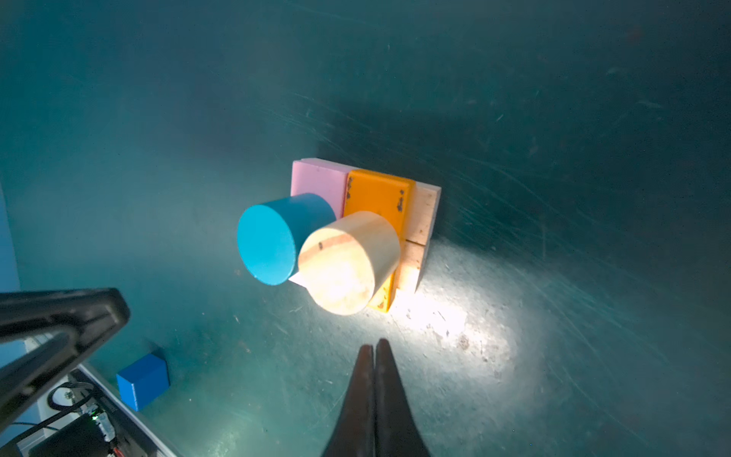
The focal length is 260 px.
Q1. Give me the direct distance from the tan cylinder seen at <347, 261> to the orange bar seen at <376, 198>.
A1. 0.034 meters

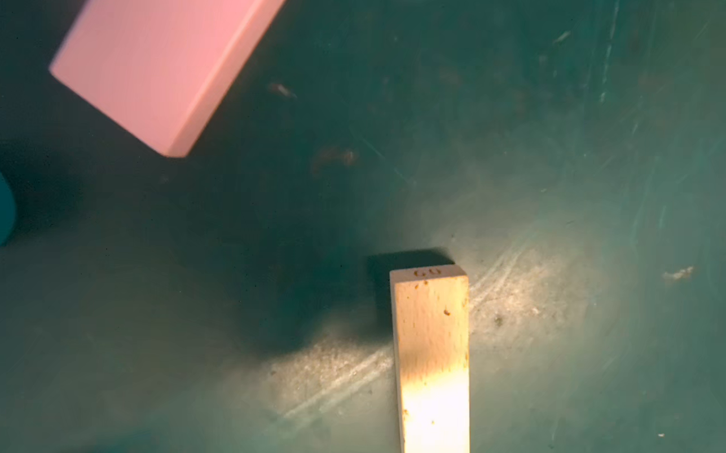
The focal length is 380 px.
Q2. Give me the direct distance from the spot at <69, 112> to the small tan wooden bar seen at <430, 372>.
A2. 0.126 meters

